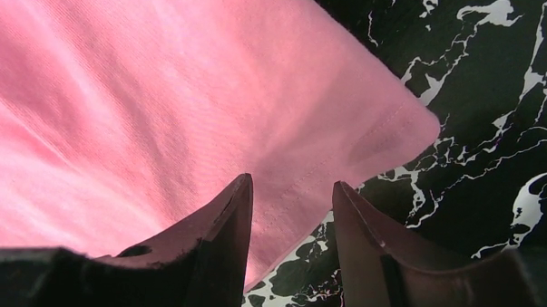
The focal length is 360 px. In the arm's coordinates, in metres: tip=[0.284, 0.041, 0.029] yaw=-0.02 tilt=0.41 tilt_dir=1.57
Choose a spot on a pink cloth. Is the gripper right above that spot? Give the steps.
Pink cloth: pixel (170, 68)
Going straight down, the gripper lands at: (290, 169)
Gap right in the image ≈ -0.049 m
Gap up in the image ≈ 0.047 m
Image right, in the arm's axes = (cos(yaw), sin(yaw)) = (cos(-0.02), sin(-0.02)) = (1.000, -0.020)
Image up, in the arm's axes = (-sin(yaw), cos(yaw)) = (0.020, 1.000)
Move = gap right * image right + gap up * image up = -0.049 * (1.000, -0.020) + 0.047 * (0.020, 1.000) = (-0.048, 0.048) m
Target = tip + move = (0.284, 0.041) + (-0.048, 0.048) = (0.236, 0.089) m
Distance to move = sqrt((-0.048)^2 + 0.048^2) = 0.068 m
Lined up (within 0.02 m)? 0.068 >= 0.02, so no
